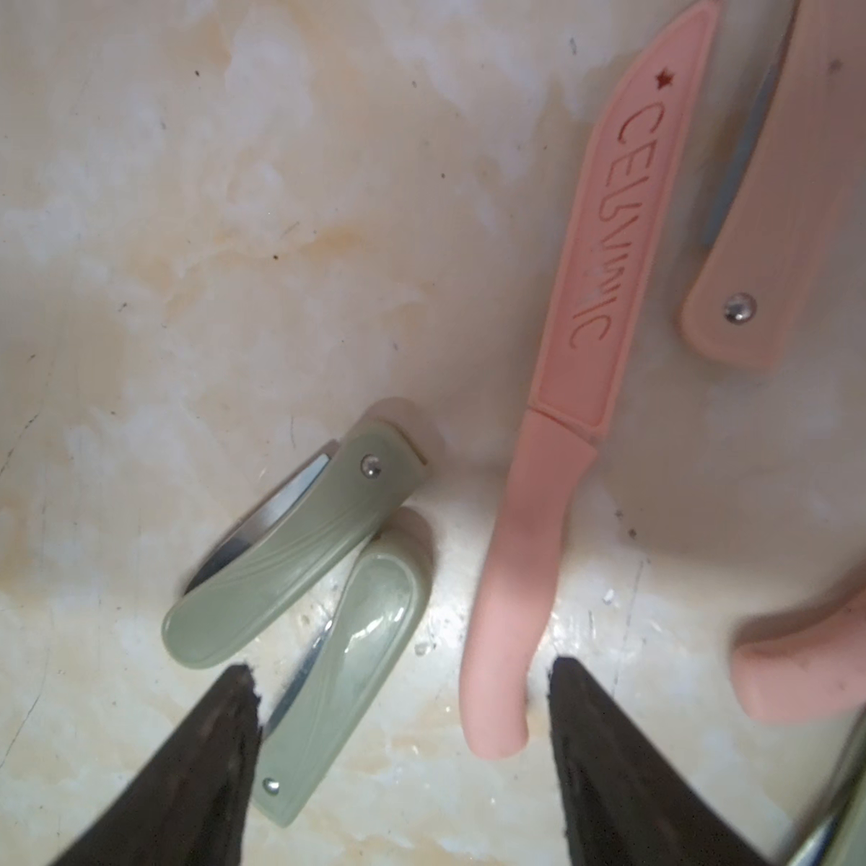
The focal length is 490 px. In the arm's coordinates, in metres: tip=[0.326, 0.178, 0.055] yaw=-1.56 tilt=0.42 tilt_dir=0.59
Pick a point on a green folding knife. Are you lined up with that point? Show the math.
Green folding knife: at (351, 658)
Where the gripper would land: (428, 610)
Error right in the image ≈ -0.022 m
Error up in the image ≈ -0.017 m
Image right, in the arm's axes = (cos(yaw), sin(yaw)) = (cos(-1.56), sin(-1.56)) = (0.011, -1.000)
Image up, in the arm's axes = (-sin(yaw), cos(yaw)) = (1.000, 0.011)
Move = error right × image right + error up × image up = -0.022 × (0.011, -1.000) + (-0.017) × (1.000, 0.011) = (-0.017, 0.022) m
Goal = tip + move = (0.326, 0.178) + (-0.017, 0.022) = (0.309, 0.200) m
Distance to move = √((-0.017)² + 0.022²) = 0.028 m
Lined up (within 0.02 m)? 0.028 ≥ 0.02, so no
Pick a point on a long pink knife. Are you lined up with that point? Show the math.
Long pink knife: at (577, 338)
Where the gripper would land: (428, 610)
Error right in the image ≈ 0.035 m
Error up in the image ≈ 0.068 m
Image right, in the arm's axes = (cos(yaw), sin(yaw)) = (cos(-1.56), sin(-1.56)) = (0.011, -1.000)
Image up, in the arm's axes = (-sin(yaw), cos(yaw)) = (1.000, 0.011)
Move = error right × image right + error up × image up = 0.035 × (0.011, -1.000) + 0.068 × (1.000, 0.011) = (0.068, -0.034) m
Goal = tip + move = (0.326, 0.178) + (0.068, -0.034) = (0.394, 0.144) m
Distance to move = √(0.068² + (-0.034)²) = 0.076 m
Lined up (within 0.02 m)? 0.076 ≥ 0.02, so no
